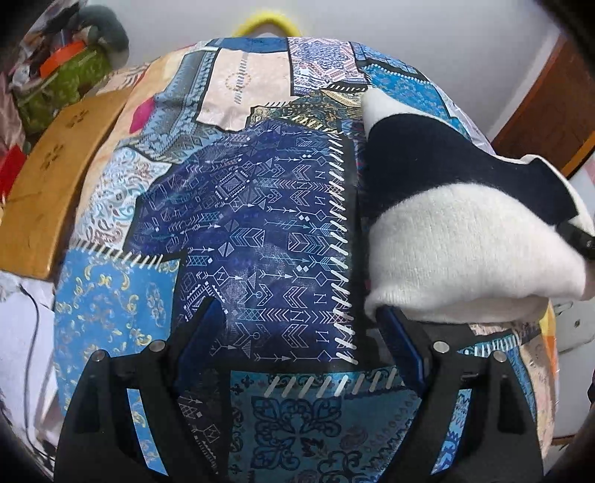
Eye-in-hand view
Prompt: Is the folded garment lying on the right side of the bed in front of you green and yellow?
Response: No, the folded garment is white and a very dark navy or black.

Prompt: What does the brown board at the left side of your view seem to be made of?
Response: It seems to be made of wood.

Prompt: How far away from the viewer does the bedspread near <241, 208> sit?
Response: 0.176 m

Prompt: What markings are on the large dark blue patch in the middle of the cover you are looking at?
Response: It has light-coloured arrows, chevrons and diamond shapes printed on it.

Prompt: What's the depth to the spot at <261, 84>?
Response: 0.370 m

Prompt: At what distance from the camera does the spot at <482, 327> appear?
Response: 0.126 m

